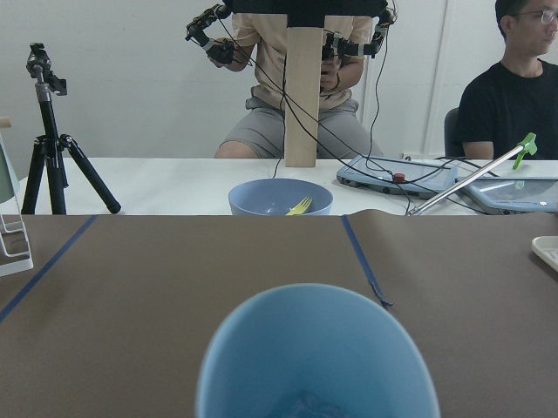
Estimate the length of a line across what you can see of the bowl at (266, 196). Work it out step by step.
Real size ~ 19.6 cm
Edges: (228, 197), (332, 197)
Apparent size = 332 - 228 = 104 px
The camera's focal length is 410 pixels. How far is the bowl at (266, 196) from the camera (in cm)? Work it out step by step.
Depth = focal length * real size / apparent size = 410 * 19.6 / 104 = 77.3 cm
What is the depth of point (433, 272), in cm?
51.0
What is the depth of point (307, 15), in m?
1.08
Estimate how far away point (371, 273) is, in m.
0.50
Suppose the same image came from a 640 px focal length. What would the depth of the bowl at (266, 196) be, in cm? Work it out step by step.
Depth = focal length * real size / apparent size = 640 * 19.6 / 104 = 120.6 cm
